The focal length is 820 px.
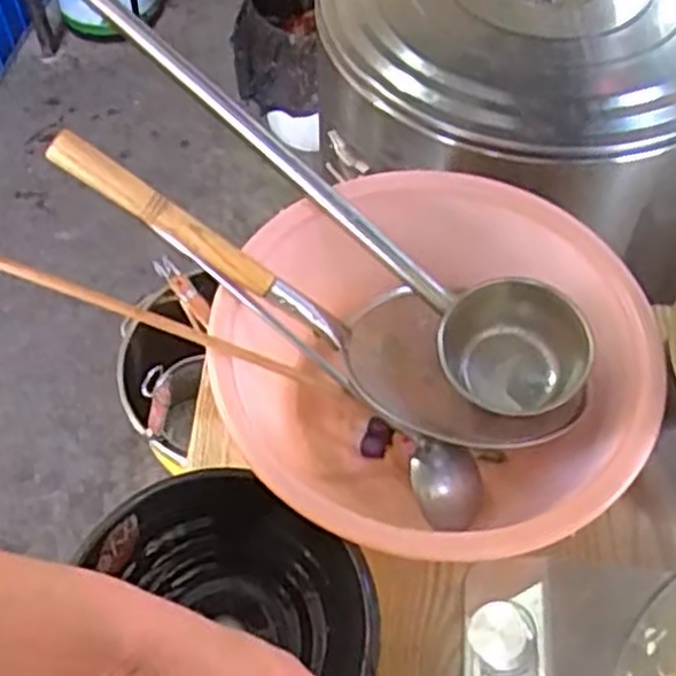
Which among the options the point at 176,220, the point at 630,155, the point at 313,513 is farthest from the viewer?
the point at 630,155

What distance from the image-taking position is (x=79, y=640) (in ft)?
1.21

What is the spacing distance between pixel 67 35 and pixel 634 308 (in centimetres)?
205.8

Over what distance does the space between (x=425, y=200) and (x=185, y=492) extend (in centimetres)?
34.8

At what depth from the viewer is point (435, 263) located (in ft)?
2.59

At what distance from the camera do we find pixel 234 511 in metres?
0.64

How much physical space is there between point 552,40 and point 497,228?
0.928 feet

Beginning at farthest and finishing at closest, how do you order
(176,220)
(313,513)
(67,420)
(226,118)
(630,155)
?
(67,420)
(630,155)
(226,118)
(176,220)
(313,513)

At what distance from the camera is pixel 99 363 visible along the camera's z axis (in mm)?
1632

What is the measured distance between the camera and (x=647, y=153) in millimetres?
880

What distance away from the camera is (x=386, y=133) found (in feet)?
3.60

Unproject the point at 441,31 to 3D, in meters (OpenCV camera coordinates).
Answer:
(0.142, -0.422, 1.110)

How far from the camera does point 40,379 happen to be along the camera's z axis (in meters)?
1.66

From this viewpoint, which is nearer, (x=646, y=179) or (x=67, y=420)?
(x=646, y=179)

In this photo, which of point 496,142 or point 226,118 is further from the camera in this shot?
point 496,142

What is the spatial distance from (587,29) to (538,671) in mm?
722

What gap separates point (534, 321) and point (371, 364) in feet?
0.50

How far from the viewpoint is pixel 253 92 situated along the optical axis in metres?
1.99

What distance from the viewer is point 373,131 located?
1.10 m

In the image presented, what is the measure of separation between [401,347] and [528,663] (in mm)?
330

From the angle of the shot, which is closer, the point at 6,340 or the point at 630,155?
the point at 630,155

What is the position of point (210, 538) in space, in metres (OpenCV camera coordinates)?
(-0.098, 0.155, 0.635)

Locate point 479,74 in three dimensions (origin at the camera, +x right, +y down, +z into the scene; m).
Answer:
(0.158, -0.296, 0.906)
